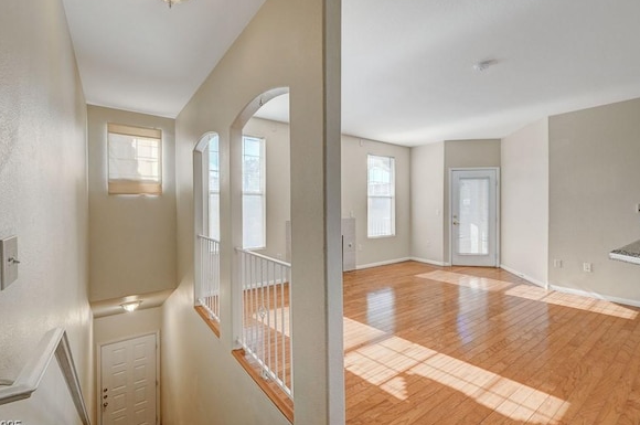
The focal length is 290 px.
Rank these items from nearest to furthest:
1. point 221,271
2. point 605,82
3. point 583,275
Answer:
point 221,271, point 605,82, point 583,275

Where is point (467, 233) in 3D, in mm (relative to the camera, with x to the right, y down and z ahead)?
(3126, 434, 6313)

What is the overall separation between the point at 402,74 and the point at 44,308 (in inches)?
135

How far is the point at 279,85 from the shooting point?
5.56ft

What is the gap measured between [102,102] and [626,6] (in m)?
5.07

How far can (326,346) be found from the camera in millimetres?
1372

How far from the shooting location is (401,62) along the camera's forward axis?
2.84 meters

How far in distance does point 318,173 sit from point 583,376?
8.98 feet

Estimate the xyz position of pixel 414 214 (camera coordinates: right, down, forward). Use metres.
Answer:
(2.21, 0.04, 6.93)

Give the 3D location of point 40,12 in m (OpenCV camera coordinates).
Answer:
(-1.37, -0.98, 1.36)

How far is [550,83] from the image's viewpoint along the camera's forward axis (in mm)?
3369

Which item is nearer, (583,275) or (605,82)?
(605,82)

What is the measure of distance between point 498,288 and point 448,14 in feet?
13.7

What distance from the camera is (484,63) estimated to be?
2.89 meters

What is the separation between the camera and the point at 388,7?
2.04m

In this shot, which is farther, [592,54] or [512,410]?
[592,54]

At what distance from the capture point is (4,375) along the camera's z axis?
91 centimetres

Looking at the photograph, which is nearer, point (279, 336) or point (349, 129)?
point (279, 336)

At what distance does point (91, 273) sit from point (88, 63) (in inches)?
99.0

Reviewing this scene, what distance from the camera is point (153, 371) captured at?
4789 mm

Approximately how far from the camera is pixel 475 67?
297 cm

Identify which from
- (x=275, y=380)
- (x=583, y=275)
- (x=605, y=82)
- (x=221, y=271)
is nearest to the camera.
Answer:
(x=275, y=380)

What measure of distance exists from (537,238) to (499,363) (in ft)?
11.0
